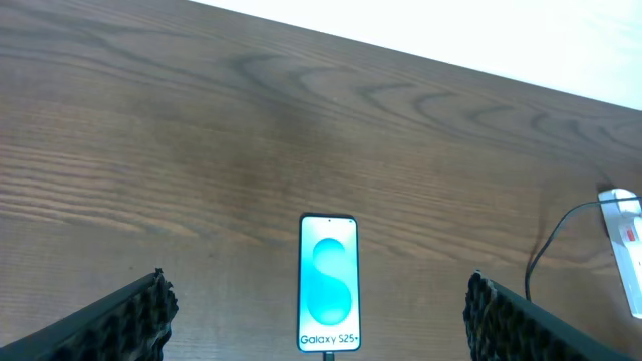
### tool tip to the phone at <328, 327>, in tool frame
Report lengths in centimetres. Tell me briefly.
Shift 0.6 cm right, 24.9 cm down and 19.5 cm forward.

